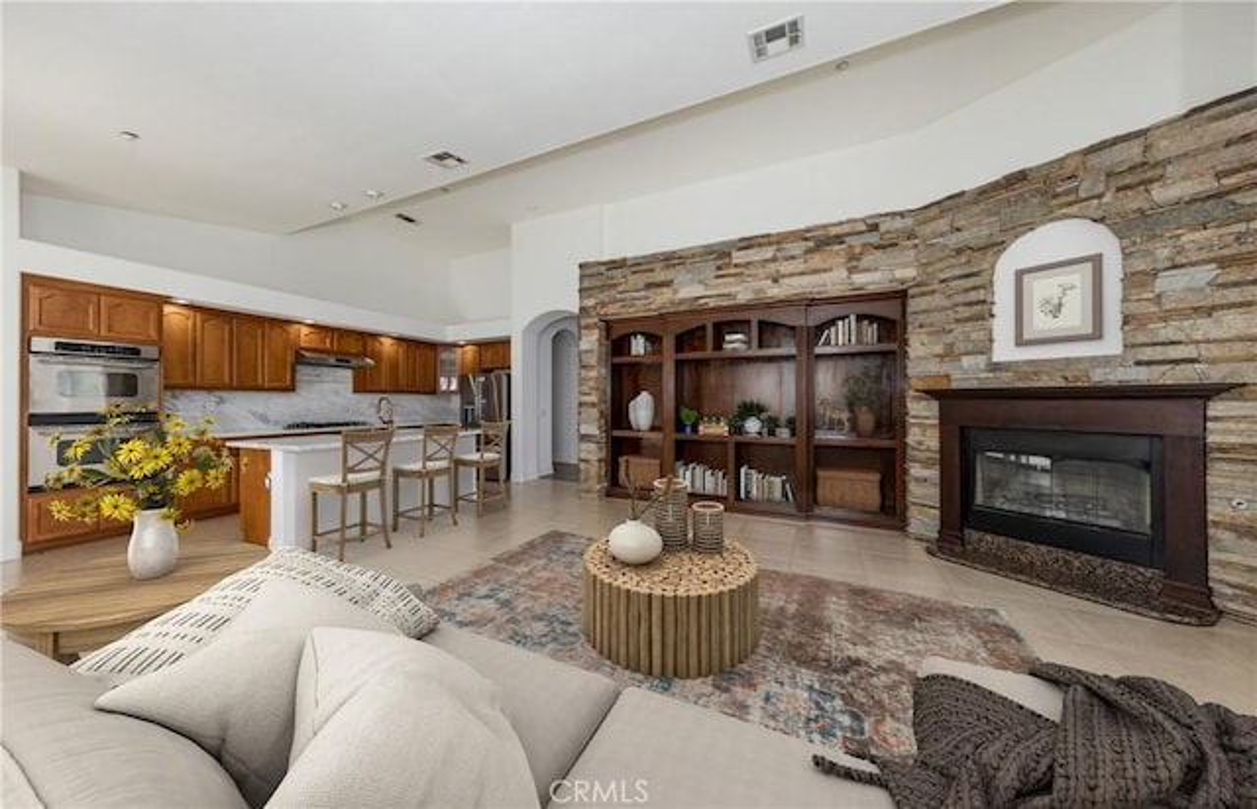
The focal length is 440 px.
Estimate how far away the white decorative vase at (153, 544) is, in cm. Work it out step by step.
Edge pixels: (151, 509), (151, 579)
Physical size ~ 27.3 cm
Size in the image = 579 - 509 = 70 px
Depth = focal length * physical size / size in the image = 440 * 27.3 / 70 = 171.6 cm
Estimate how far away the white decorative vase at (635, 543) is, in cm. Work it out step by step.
Edge pixels: (607, 543), (663, 543)
Physical size ~ 25.6 cm
Size in the image = 663 - 607 = 56 px
Depth = focal length * physical size / size in the image = 440 * 25.6 / 56 = 201.1 cm
